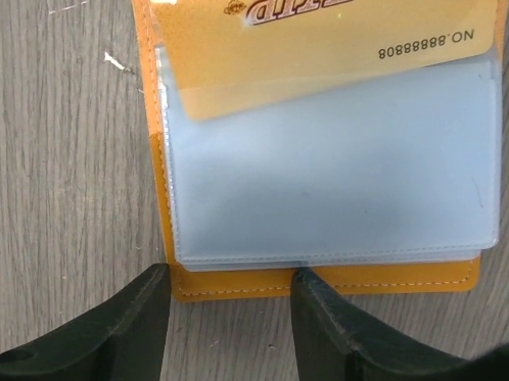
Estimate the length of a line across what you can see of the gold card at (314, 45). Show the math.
True size ~ 8.5 cm
Opposite edges: (166, 45), (492, 45)
Size in the image = 492 - 166 = 326 px
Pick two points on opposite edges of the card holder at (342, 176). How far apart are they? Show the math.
True size ~ 9.5 cm
Opposite edges: (167, 159), (500, 159)
Size in the image = 500 - 167 = 333 px
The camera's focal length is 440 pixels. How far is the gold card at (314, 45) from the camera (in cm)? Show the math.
Distance = focal length * true size / size in the image = 440 * 8.5 / 326 = 11.5 cm
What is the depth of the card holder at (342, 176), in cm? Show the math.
Distance = focal length * true size / size in the image = 440 * 9.5 / 333 = 12.6 cm
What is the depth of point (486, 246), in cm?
13.1
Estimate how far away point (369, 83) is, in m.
0.12
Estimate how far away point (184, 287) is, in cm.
15.0
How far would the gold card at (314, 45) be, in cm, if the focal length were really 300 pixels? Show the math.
Distance = focal length * true size / size in the image = 300 * 8.5 / 326 = 7.8 cm
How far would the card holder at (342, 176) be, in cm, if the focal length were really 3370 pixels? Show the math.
Distance = focal length * true size / size in the image = 3370 * 9.5 / 333 = 96.1 cm
